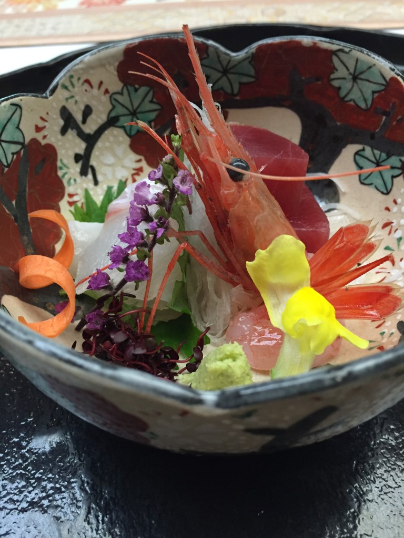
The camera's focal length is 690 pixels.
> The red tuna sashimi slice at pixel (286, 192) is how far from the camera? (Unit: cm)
23.0 centimetres.
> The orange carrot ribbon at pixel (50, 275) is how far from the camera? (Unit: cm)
21.8 centimetres.
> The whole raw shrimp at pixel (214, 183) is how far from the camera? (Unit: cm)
21.8 centimetres.
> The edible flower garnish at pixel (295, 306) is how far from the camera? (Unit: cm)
18.6 centimetres.
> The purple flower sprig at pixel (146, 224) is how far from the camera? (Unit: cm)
21.0 centimetres.
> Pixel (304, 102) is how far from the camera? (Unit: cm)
26.3 centimetres.
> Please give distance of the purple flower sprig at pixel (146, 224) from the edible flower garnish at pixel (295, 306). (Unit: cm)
5.4 centimetres.
